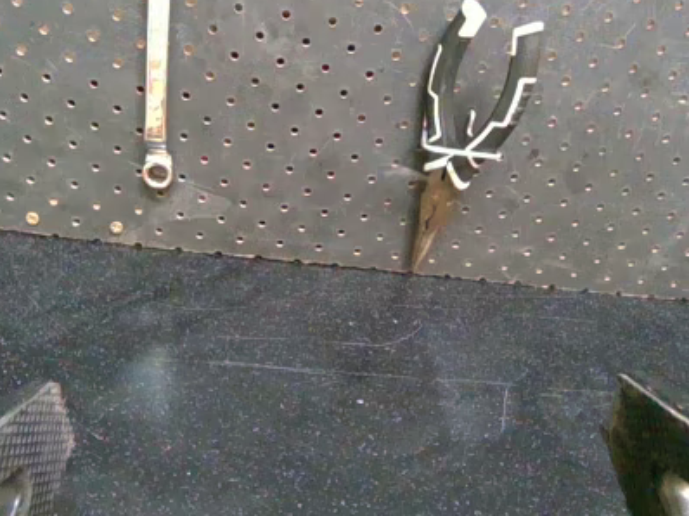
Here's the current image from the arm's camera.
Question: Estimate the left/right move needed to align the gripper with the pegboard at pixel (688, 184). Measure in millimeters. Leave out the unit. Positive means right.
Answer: 220

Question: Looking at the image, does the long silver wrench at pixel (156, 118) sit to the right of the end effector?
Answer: Nope

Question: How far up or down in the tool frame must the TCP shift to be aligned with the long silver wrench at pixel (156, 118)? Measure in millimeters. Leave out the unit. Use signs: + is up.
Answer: -26

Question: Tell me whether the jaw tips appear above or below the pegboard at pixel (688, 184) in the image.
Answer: Below

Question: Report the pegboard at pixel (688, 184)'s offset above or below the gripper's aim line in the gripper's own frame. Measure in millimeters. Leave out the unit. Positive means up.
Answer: -76

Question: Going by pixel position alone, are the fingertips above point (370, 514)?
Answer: Yep

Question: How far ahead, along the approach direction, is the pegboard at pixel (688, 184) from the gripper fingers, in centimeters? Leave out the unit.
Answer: 27.6

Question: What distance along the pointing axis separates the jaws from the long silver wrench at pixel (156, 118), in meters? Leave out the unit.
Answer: 0.237

